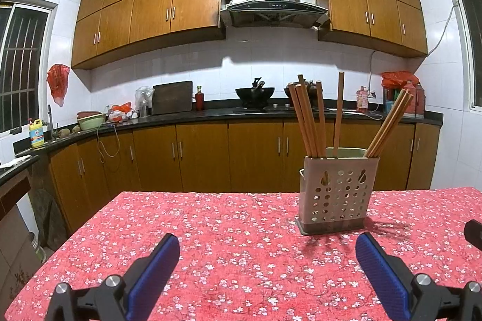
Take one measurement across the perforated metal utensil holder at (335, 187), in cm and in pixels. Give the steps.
Real size ≈ 15.6 cm
Opposite edges: (335, 232), (340, 148)
Size in pixels = √((340 − 335)² + (232 − 148)²) = 84 px
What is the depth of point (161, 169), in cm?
148.6
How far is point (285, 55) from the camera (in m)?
1.79
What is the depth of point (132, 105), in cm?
181.0
